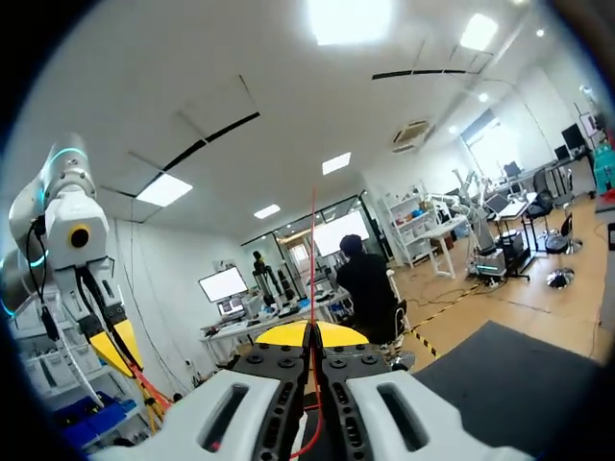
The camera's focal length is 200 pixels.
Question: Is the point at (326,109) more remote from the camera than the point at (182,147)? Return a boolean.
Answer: True

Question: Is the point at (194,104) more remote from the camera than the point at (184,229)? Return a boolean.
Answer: False

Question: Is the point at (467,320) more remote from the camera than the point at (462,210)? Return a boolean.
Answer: False

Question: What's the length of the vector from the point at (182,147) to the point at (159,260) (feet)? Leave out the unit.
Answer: 6.4

